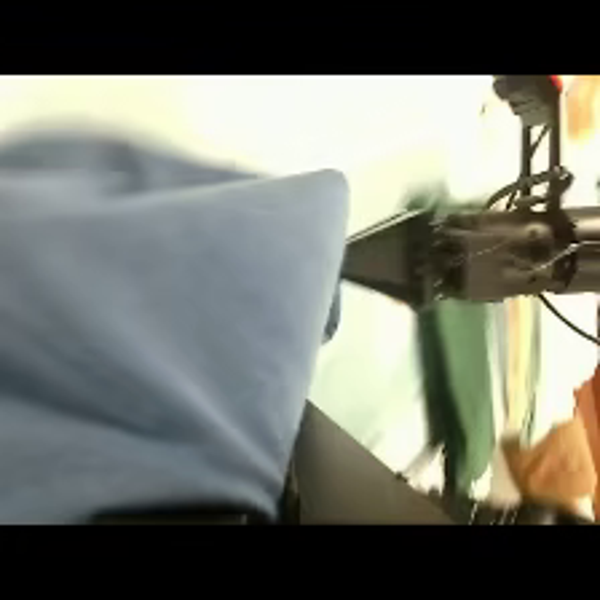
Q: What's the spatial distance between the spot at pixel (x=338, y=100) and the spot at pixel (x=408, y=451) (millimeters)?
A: About 367 mm
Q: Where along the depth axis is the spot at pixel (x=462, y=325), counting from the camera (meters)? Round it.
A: About 0.78 m
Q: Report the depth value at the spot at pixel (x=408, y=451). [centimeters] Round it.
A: About 69 cm
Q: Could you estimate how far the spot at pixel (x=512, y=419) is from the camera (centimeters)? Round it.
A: About 92 cm
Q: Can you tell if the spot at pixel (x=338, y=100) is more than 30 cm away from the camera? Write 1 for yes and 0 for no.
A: 1
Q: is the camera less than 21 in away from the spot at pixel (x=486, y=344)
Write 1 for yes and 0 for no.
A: 0
